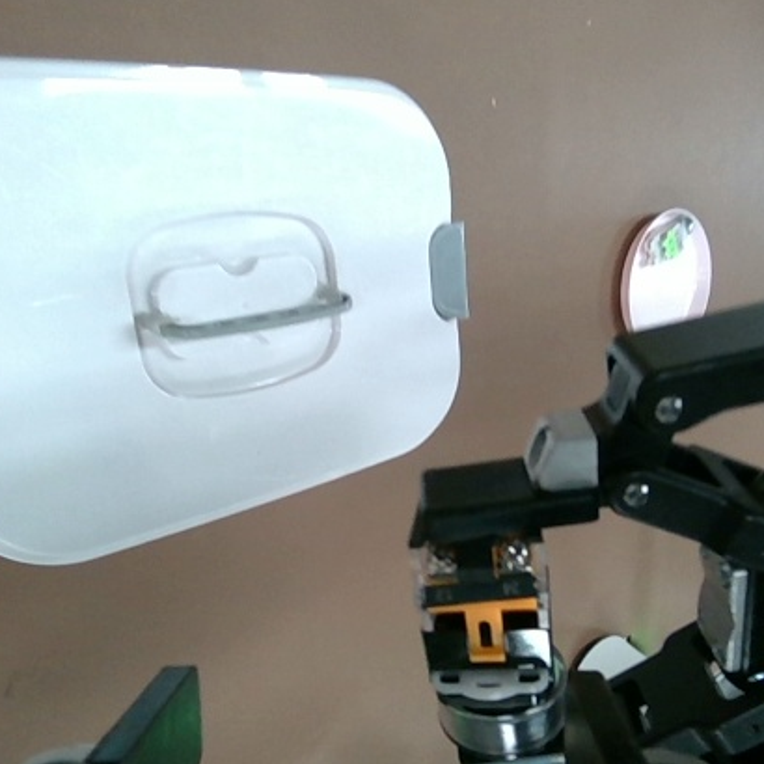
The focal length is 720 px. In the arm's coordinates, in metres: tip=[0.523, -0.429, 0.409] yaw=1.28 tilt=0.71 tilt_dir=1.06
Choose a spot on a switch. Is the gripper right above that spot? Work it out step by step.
Switch: pixel (481, 632)
Going straight down, the gripper lands at: (69, 482)
Offset right in the image ≈ 0.017 m
Offset up in the image ≈ 0.021 m (measured in the arm's xy plane; from this camera angle, the point appears below the landing spot)
Image right, in the arm's axes = (cos(yaw), sin(yaw)) = (cos(1.28), sin(1.28)) = (0.287, 0.958)
Image up, in the arm's axes = (-sin(yaw), cos(yaw)) = (-0.958, 0.287)
Move = offset right * image right + offset up * image up = 0.017 * (0.287, 0.958) + 0.021 * (-0.958, 0.287) = (-0.015, 0.022) m
Goal = tip + move = (0.523, -0.429) + (-0.015, 0.022) = (0.508, -0.407) m
Distance to move = sqrt((-0.015)^2 + 0.022^2) = 0.027 m
Lined up (within 0.02 m)? 0.027 >= 0.02, so no
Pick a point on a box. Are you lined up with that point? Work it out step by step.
Box: pixel (161, 299)
Going straight down, the gripper lands at: (69, 482)
Offset right in the image ≈ 0.054 m
Offset up in the image ≈ 0.087 m
Image right, in the arm's axes = (cos(yaw), sin(yaw)) = (cos(1.28), sin(1.28)) = (0.287, 0.958)
Image up, in the arm's axes = (-sin(yaw), cos(yaw)) = (-0.958, 0.287)
Move = offset right * image right + offset up * image up = 0.054 * (0.287, 0.958) + 0.087 * (-0.958, 0.287) = (-0.068, 0.077) m
Goal = tip + move = (0.523, -0.429) + (-0.068, 0.077) = (0.455, -0.352) m
Distance to move = sqrt((-0.068)^2 + 0.077^2) = 0.103 m
Lined up (within 0.02 m)? 0.103 >= 0.02, so no
